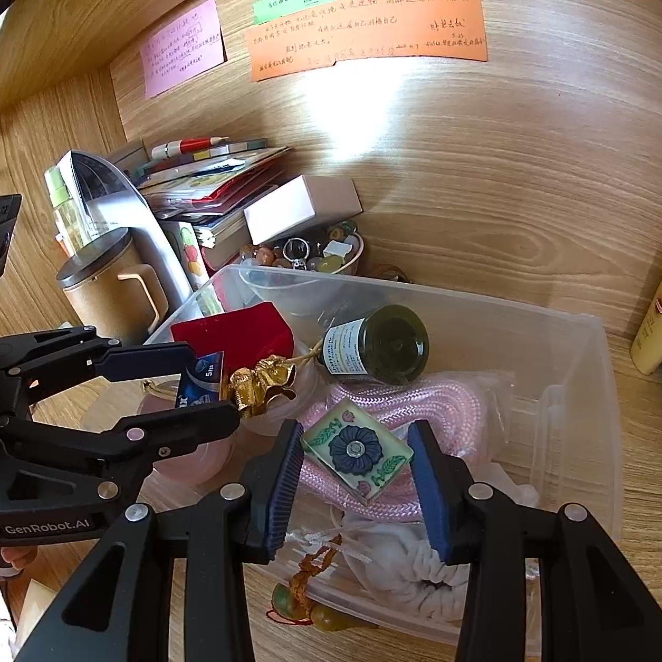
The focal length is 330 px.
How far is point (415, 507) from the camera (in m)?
0.114
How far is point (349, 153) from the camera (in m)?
0.249
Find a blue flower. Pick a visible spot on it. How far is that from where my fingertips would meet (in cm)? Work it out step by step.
Where the fingertips would meet: pixel (355, 441), depth: about 12.9 cm
Blue flower: pixel (356, 448), depth: about 11.3 cm
Ahead = object depth - fingertip depth = 11.3 - 12.9 = -1.6 cm
Right of the fingertips: about 0.0 cm
Down from the fingertips: about -0.2 cm
Total distance = sqrt(ahead^2 + right^2 + down^2) = sqrt((-1.6)^2 + 0.0^2 + (-0.2)^2) = 1.6 cm
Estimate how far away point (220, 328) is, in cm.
20.2
